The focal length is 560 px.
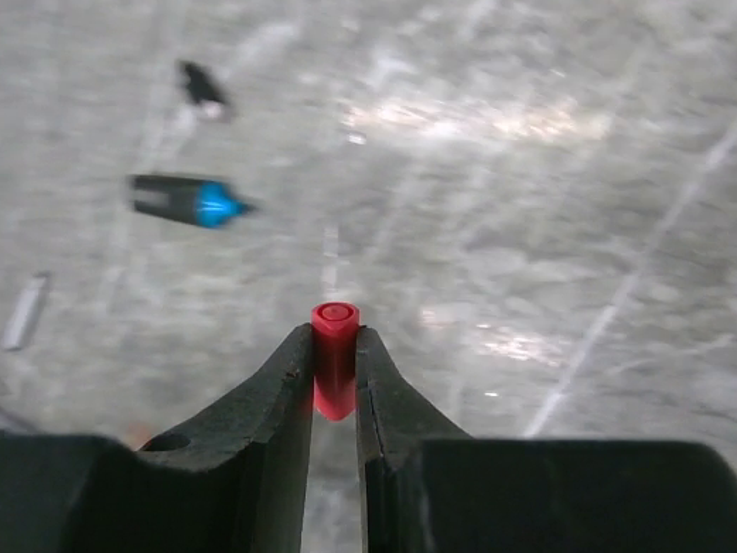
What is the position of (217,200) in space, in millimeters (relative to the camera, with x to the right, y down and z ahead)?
(-84, -42, 307)

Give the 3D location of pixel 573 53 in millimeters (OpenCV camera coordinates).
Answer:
(81, -88, 220)

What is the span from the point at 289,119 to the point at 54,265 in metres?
0.250

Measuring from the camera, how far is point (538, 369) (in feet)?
0.792

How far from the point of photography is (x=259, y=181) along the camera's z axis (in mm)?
308

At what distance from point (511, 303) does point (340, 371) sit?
0.404ft

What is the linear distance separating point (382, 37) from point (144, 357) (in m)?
0.259

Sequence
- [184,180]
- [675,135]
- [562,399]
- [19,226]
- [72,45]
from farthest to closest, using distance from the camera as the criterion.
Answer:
[19,226]
[72,45]
[184,180]
[562,399]
[675,135]

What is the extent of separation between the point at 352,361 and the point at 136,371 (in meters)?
0.290

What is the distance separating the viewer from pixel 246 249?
31.9cm

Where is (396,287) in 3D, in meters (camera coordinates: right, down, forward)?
(0.014, 0.005, 0.272)

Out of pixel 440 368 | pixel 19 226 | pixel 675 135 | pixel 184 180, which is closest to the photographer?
pixel 675 135

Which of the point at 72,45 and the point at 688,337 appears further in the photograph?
the point at 72,45

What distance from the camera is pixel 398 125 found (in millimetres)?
262

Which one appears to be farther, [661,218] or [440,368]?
[440,368]

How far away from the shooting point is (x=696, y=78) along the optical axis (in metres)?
0.201

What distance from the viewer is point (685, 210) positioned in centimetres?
20.7

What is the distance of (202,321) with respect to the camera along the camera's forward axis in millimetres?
344

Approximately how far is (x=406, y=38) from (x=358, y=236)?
0.313 feet

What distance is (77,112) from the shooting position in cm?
38.5

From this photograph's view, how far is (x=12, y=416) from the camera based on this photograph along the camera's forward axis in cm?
48.4

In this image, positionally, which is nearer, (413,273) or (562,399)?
(562,399)

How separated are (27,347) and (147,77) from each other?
10.27 inches
